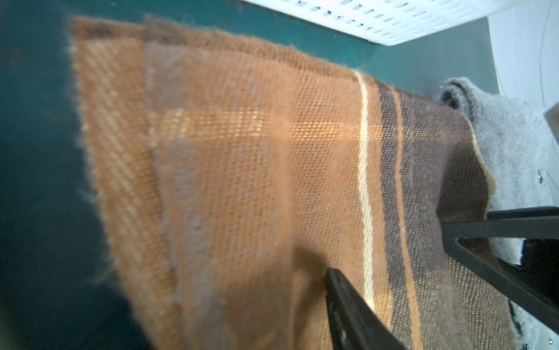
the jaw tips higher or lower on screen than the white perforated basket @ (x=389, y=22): Lower
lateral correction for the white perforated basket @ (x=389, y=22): Right
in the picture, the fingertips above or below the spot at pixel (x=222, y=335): Above
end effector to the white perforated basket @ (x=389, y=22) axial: 11 cm
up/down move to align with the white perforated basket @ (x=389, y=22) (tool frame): Up: 11 cm
